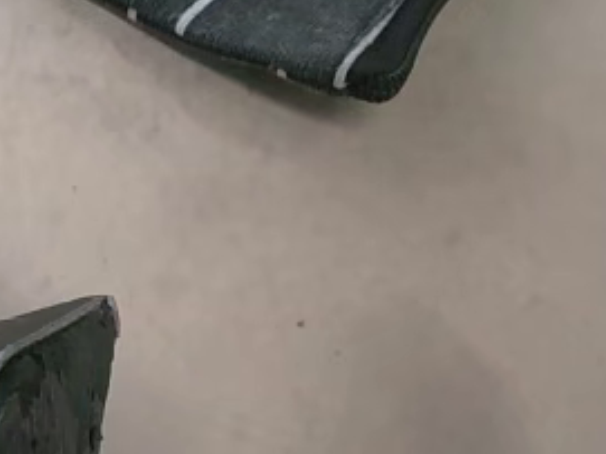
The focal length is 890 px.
Guess how far point (412, 227) is from the lens. Report lengths in m. Format: JSON
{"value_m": 0.150}
How far back from the lens is point (472, 352)? Report lengths in m. Format: JSON
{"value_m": 0.140}
Point (314, 289) — depth? Report lengths in m. Format: JSON
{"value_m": 0.138}
Report the point-to-point distance between point (314, 289) and point (332, 408). Report lengths in m. Format: JSON
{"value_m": 0.020}
What's the camera depth reading for point (296, 63)? Report lengths in m. Format: JSON
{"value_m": 0.156}
Out of point (370, 159) and point (332, 408), which is closer in? Format: JSON
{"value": "point (332, 408)"}
Give me the range from the camera to point (428, 233). Report lengths in m. Format: JSON
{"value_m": 0.150}
Give me the direct distance from point (296, 63) to point (412, 227). Report lengths in m. Format: JSON
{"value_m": 0.035}
